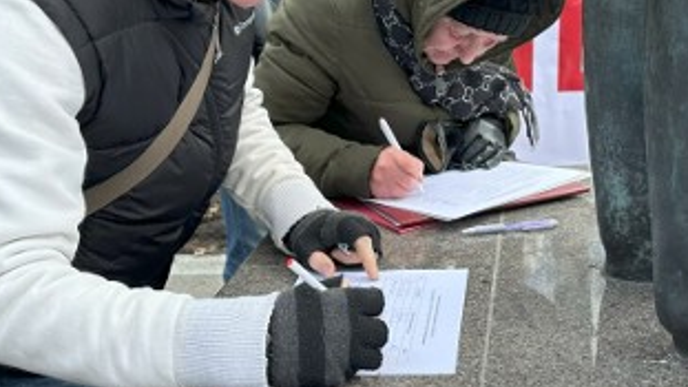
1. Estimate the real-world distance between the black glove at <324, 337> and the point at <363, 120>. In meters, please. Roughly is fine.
0.76 meters
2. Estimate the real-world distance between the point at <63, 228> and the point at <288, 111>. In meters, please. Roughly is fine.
0.75 meters
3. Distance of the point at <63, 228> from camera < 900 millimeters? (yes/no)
no
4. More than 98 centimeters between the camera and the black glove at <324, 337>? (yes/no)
yes
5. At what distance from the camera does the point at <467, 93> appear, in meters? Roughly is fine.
2.17 meters
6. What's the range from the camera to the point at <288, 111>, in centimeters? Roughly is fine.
215 centimeters
